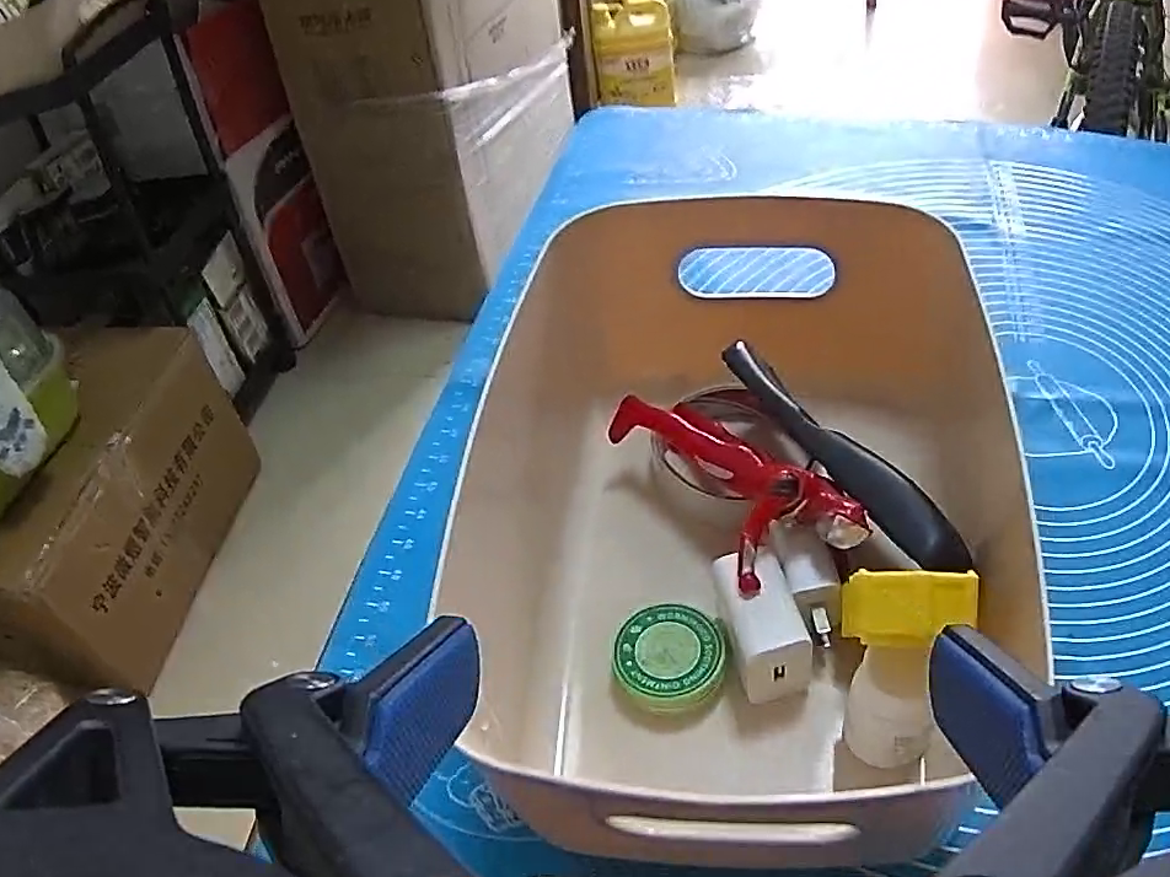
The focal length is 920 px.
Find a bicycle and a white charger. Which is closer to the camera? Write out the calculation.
Bicycle: at (1114, 6), depth ≈ 85.3 cm
White charger: at (766, 627), depth ≈ 35.9 cm
Depths: 35.9 < 85.3
Answer: white charger
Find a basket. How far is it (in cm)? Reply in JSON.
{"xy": [568, 527], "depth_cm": 44.6}
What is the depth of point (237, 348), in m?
1.143
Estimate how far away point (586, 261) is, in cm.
45.8
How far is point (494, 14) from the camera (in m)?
1.101
